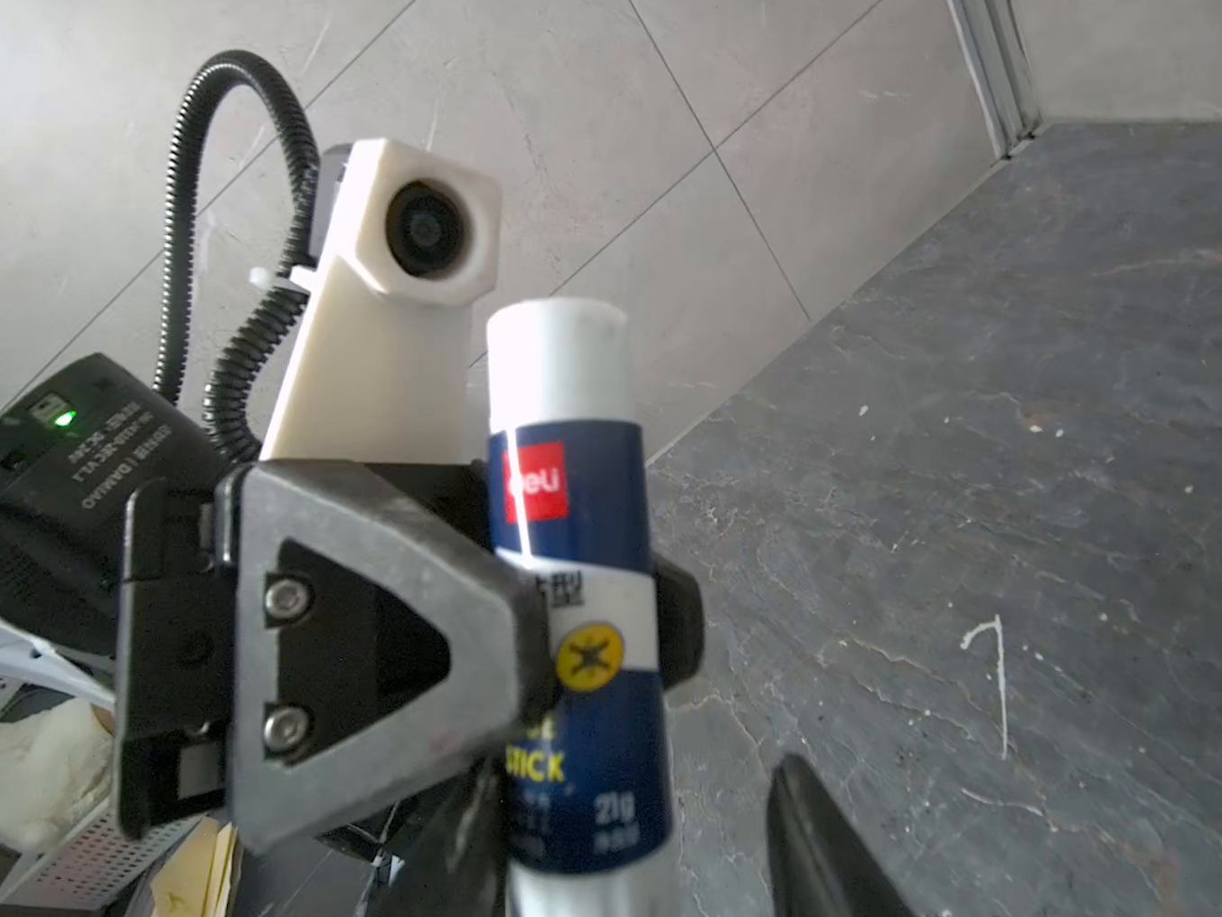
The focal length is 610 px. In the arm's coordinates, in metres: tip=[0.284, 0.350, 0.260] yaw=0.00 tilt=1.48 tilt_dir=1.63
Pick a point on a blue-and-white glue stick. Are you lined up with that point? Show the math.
Blue-and-white glue stick: pixel (591, 788)
Where the gripper would land if lowered vertically: (634, 780)
Gap right in the picture ~ 0.002 m
Gap up in the picture ~ -0.008 m
Picture right, in the arm's axes = (cos(yaw), sin(yaw)) = (cos(0.00), sin(0.00)) = (1.000, 0.000)
Picture up, in the arm's axes = (-sin(yaw), cos(yaw)) = (0.000, 1.000)
Move = gap right * picture right + gap up * picture up = 0.002 * (1.000, 0.000) + (-0.008) * (0.000, 1.000) = (0.002, -0.008) m
New position = tip + move = (0.284, 0.350) + (0.002, -0.008) = (0.286, 0.342) m
Distance to move = sqrt(0.002**2 + (-0.008)**2) = 0.008 m
Lined up (within 0.02 m)? 0.008 < 0.02, so yes
